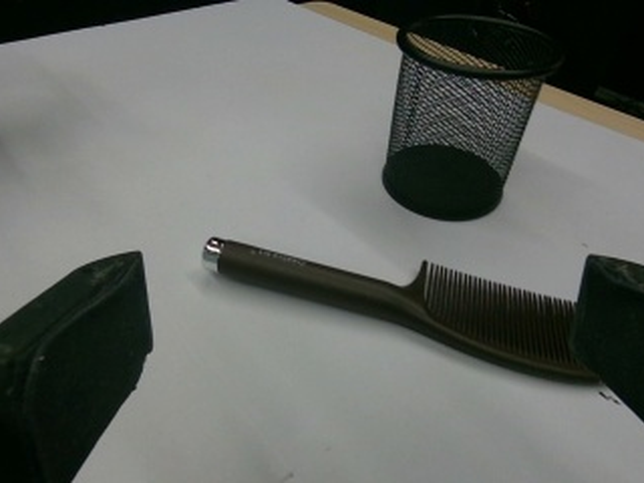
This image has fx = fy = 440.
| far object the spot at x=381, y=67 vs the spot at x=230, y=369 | the spot at x=381, y=67 |
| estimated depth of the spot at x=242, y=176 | 12.2 inches |
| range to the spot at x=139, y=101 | 15.0 inches |
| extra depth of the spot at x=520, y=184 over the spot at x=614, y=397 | 4.5 inches |
